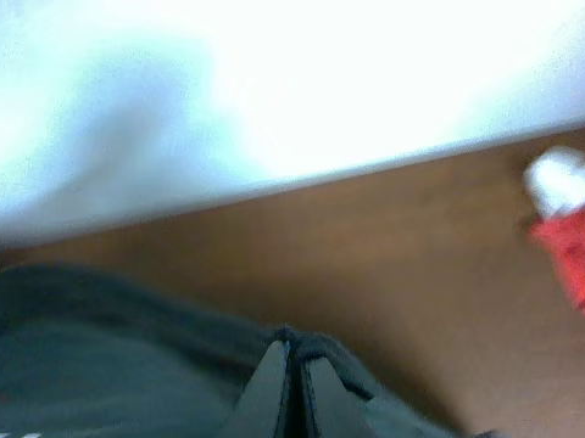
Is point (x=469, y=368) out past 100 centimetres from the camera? No.
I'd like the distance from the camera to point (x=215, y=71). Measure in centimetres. About 41.9 centimetres.
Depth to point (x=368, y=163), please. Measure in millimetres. About 597 millimetres.
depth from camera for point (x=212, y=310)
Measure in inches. About 22.2 inches.
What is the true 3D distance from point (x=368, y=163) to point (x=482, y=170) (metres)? About 0.160 metres.
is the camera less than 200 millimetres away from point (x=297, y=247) No.
